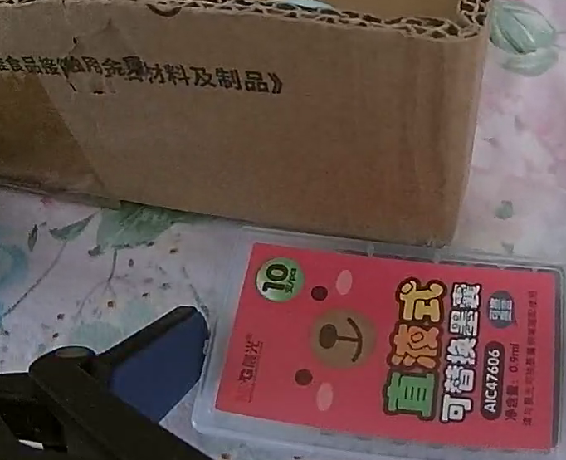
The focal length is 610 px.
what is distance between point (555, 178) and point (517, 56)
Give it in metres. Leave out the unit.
0.052
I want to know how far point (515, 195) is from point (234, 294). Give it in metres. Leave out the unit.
0.082
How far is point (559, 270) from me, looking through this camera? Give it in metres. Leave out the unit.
0.149
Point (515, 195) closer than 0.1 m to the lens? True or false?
false
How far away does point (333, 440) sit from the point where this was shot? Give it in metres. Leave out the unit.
0.137
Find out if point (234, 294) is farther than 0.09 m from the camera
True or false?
true
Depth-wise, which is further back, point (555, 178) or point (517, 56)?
point (517, 56)
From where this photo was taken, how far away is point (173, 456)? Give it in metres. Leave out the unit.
0.069
